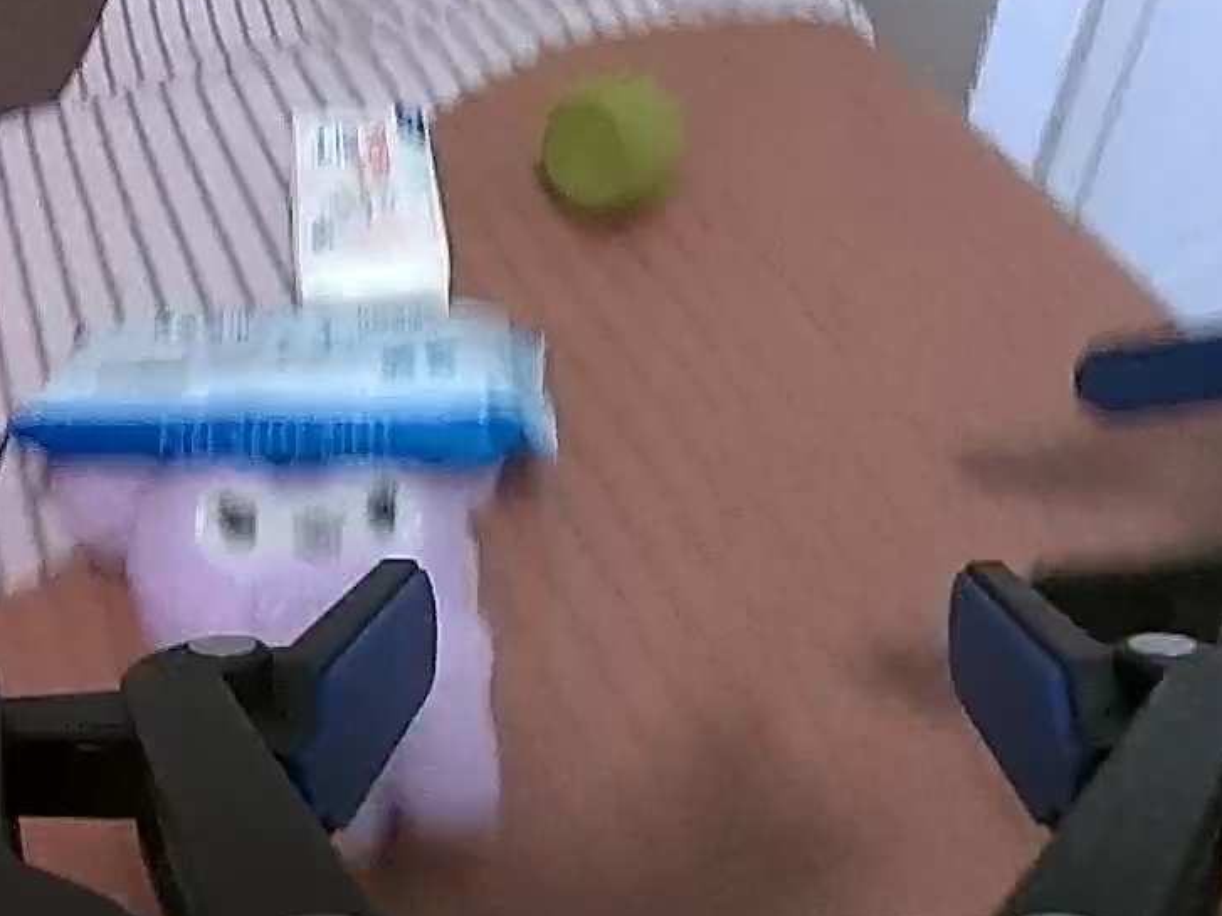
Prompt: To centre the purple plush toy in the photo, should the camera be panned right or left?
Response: Left.

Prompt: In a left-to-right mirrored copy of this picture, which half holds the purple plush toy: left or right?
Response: Right.

